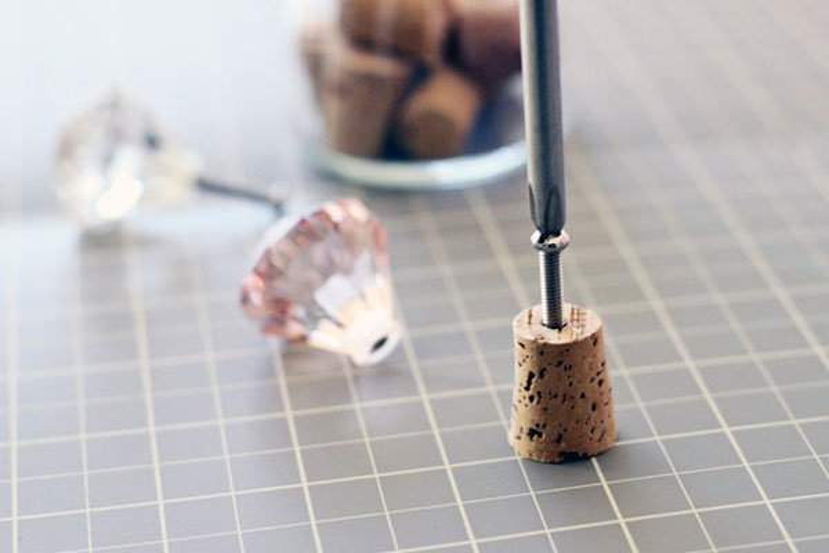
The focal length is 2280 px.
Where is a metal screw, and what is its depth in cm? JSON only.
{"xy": [550, 277], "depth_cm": 47.2}
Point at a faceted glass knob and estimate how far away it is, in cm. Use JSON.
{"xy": [326, 282], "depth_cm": 52.4}
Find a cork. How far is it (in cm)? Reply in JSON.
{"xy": [561, 389], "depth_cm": 48.3}
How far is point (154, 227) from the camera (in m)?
0.603
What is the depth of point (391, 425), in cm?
51.4
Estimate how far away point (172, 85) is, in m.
0.682
